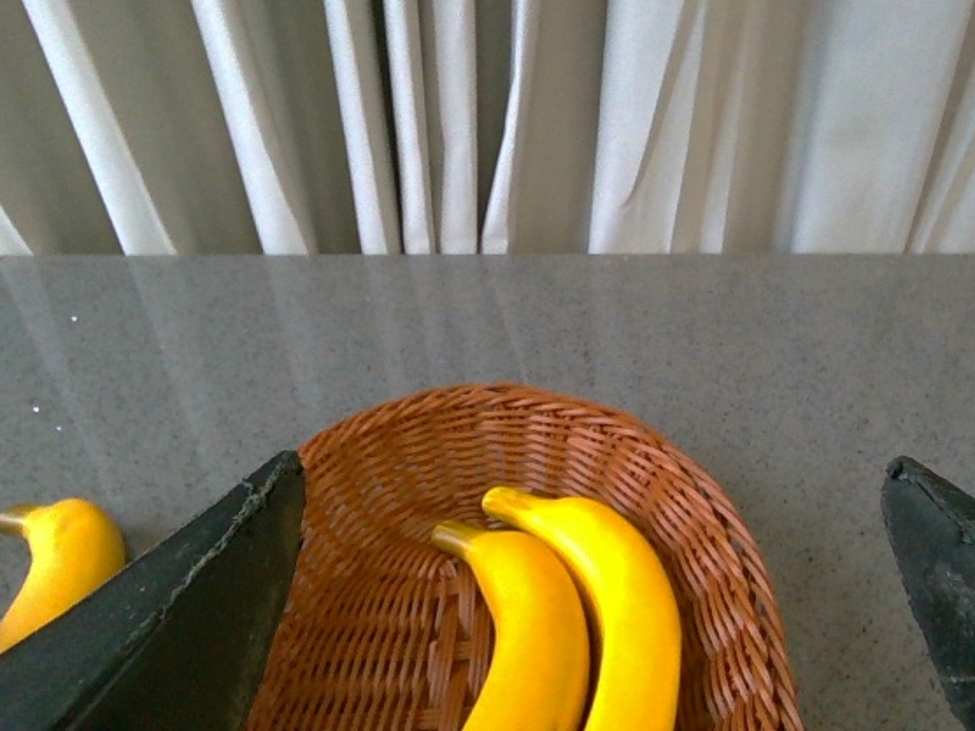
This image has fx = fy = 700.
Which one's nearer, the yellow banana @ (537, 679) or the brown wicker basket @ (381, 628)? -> Closer: the yellow banana
